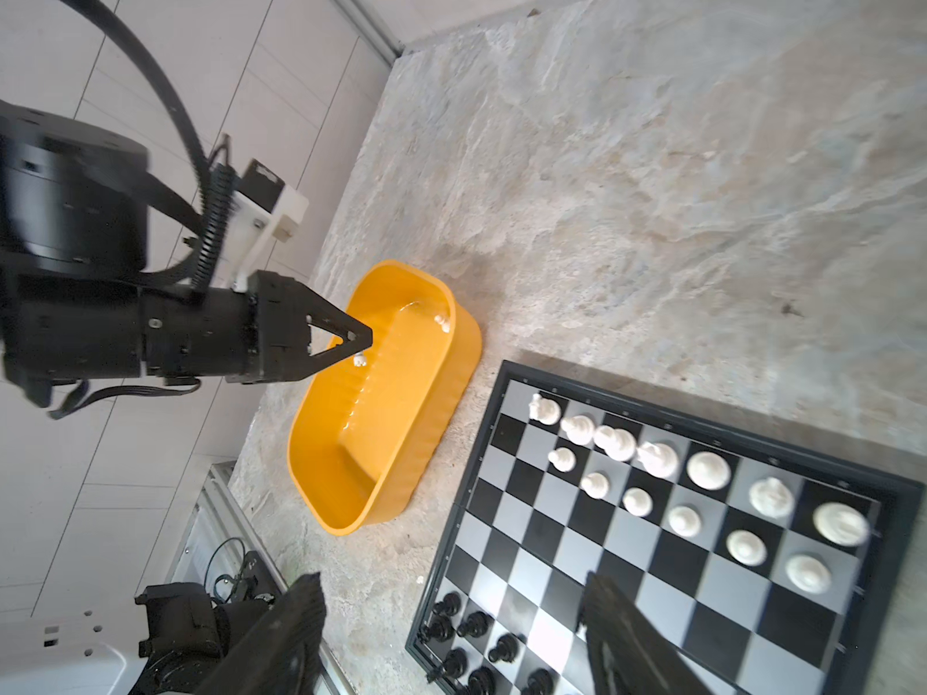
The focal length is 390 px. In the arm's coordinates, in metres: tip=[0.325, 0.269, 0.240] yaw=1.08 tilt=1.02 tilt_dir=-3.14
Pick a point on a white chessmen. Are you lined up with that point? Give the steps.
White chessmen: pixel (839, 522)
Where the gripper would land if lowered straight down: (644, 560)
Gap right in the image ≈ 0.096 m
Gap up in the image ≈ 0.018 m
Image right, in the arm's axes = (cos(yaw), sin(yaw)) = (cos(1.08), sin(1.08)) = (0.471, 0.882)
Image up, in the arm's axes = (-sin(yaw), cos(yaw)) = (-0.882, 0.471)
Move = gap right · image right + gap up · image up = 0.096 · (0.471, 0.882) + 0.018 · (-0.882, 0.471) = (0.029, 0.093) m
Goal = tip + move = (0.325, 0.269) + (0.029, 0.093) = (0.354, 0.362) m
Length of the move = √(0.029² + 0.093²) = 0.097 m
Lined up (within 0.02 m)? 0.097 ≥ 0.02, so no
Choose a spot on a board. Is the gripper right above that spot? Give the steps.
Board: pixel (766, 638)
Where the gripper would land if lowered straight down: (644, 560)
Gap right in the image ≈ 0.053 m
Gap up in the image ≈ -0.034 m
Image right, in the arm's axes = (cos(yaw), sin(yaw)) = (cos(1.08), sin(1.08)) = (0.471, 0.882)
Image up, in the arm's axes = (-sin(yaw), cos(yaw)) = (-0.882, 0.471)
Move = gap right · image right + gap up · image up = 0.053 · (0.471, 0.882) + (-0.034) · (-0.882, 0.471) = (0.055, 0.031) m
Goal = tip + move = (0.325, 0.269) + (0.055, 0.031) = (0.380, 0.300) m
Length of the move = √(0.055² + 0.031²) = 0.063 m
Lined up (within 0.02 m)? 0.063 ≥ 0.02, so no
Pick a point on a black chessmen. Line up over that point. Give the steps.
Black chessmen: pixel (503, 653)
Where the gripper would land if lowered straight down: (644, 560)
Gap right in the image ≈ -0.105 m
Gap up in the image ≈ -0.058 m
Image right, in the arm's axes = (cos(yaw), sin(yaw)) = (cos(1.08), sin(1.08)) = (0.471, 0.882)
Image up, in the arm's axes = (-sin(yaw), cos(yaw)) = (-0.882, 0.471)
Move = gap right · image right + gap up · image up = -0.105 · (0.471, 0.882) + (-0.058) · (-0.882, 0.471) = (0.002, -0.120) m
Goal = tip + move = (0.325, 0.269) + (0.002, -0.120) = (0.327, 0.149) m
Length of the move = √(0.002² + (-0.120)²) = 0.120 m
Lined up already (within 0.02 m)? 0.120 ≥ 0.02, so no
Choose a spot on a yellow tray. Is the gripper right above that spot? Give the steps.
Yellow tray: pixel (375, 411)
Where the gripper would land if lowered straight down: (644, 560)
Gap right in the image ≈ -0.274 m
Gap up in the image ≈ 0.145 m
Image right, in the arm's axes = (cos(yaw), sin(yaw)) = (cos(1.08), sin(1.08)) = (0.471, 0.882)
Image up, in the arm's axes = (-sin(yaw), cos(yaw)) = (-0.882, 0.471)
Move = gap right · image right + gap up · image up = -0.274 · (0.471, 0.882) + 0.145 · (-0.882, 0.471) = (-0.257, -0.173) m
Goal = tip + move = (0.325, 0.269) + (-0.257, -0.173) = (0.068, 0.096) m
Length of the move = √((-0.257)² + (-0.173)²) = 0.310 m
Lined up (within 0.02 m)? 0.310 ≥ 0.02, so no
